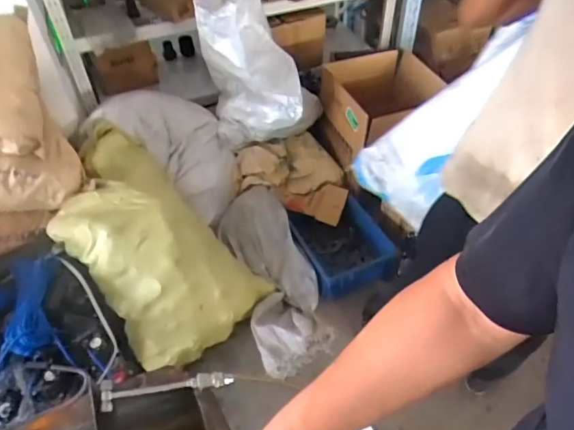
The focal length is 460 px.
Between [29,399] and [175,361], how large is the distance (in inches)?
14.79

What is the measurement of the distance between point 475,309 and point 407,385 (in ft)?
0.311

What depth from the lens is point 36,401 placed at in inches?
46.52

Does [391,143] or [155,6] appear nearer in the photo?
[391,143]

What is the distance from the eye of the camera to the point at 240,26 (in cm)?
140.7

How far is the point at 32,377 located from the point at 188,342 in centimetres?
40.4

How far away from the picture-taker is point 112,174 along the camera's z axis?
1.595 meters

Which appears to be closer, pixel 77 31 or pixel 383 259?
pixel 383 259

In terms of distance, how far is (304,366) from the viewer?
4.472 ft

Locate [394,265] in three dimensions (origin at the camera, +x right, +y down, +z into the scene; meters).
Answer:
(0.366, 0.172, 1.549)

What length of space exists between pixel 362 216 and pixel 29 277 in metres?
1.132

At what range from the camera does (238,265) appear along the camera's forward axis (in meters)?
1.533

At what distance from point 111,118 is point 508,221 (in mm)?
1546

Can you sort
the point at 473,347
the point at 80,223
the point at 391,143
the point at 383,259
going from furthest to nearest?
the point at 383,259
the point at 80,223
the point at 391,143
the point at 473,347

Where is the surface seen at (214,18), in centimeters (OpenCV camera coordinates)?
(-21.0, -57.3, 137.5)

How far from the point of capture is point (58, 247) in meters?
1.430

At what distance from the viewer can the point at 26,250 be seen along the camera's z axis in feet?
4.753

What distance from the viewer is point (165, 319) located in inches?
52.02

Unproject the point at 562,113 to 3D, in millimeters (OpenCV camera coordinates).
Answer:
(423, -155, 705)

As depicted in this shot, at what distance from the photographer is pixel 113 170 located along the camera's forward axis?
1591 mm

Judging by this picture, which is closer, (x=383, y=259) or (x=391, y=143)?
(x=391, y=143)

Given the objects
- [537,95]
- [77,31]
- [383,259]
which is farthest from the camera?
[77,31]

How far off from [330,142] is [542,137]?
46.03 inches
